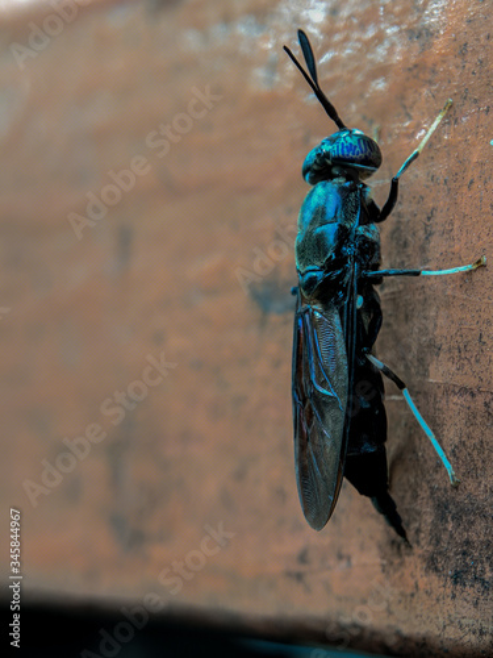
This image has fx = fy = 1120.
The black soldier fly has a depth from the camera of 4.5 centimetres.
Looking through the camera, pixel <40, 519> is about 5.5 centimetres away.
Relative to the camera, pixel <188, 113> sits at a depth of 5.4 centimetres.
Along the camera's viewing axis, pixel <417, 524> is 4.0 centimetres out.
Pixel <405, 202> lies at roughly 4.3 centimetres from the camera.
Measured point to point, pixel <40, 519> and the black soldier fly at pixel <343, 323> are 1.9 centimetres apart.
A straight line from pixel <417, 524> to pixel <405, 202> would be 1.2 centimetres long.
